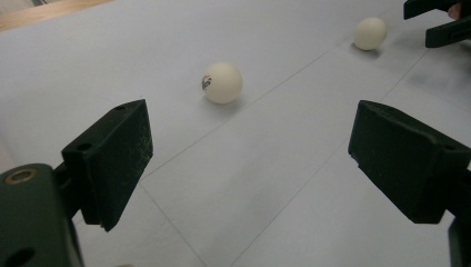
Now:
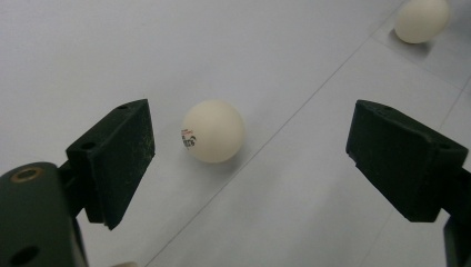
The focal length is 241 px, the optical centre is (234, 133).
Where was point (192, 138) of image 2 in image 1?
[209, 80]
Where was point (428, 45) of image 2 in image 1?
[378, 51]
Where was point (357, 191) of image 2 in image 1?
[320, 128]
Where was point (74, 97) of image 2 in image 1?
[130, 68]
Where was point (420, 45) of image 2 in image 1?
[372, 51]
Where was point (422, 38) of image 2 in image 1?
[371, 45]
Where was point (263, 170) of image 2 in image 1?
[255, 113]
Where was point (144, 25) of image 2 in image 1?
[178, 32]
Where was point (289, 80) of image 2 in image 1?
[276, 66]
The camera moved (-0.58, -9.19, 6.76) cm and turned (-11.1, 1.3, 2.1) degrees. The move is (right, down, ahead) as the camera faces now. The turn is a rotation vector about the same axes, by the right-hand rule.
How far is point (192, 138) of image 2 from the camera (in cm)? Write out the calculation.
In image 1: (209, 80)
Lens distortion: small
Without the rotation = (209, 80) rotated by (11.1, -1.3, -2.1) degrees = (199, 29)
Disparity in y = 29 - 138 = -109 px
Pixels from centre = 29 - 133 = -104 px
Depth = (focal length × move down - pixels from centre × move ahead) / disparity = (241 × (-9.19) - (-104) × 6.76) / (-109) = (-2214.79 - (-703.04)) / (-109) = -1511.75 / (-109) = 13.9 cm
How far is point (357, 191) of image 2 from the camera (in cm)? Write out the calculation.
In image 1: (320, 128)
Lens distortion: small
Without the rotation = (320, 128) rotated by (11.1, -1.3, -2.1) degrees = (315, 78)
Disparity in y = 78 - 191 = -113 px
Pixels from centre = 78 - 133 = -55 px
Depth = (focal length × move down - pixels from centre × move ahead) / disparity = (241 × (-9.19) - (-55) × 6.76) / (-113) = (-2214.79 - (-371.8)) / (-113) = -1842.99 / (-113) = 16.3 cm
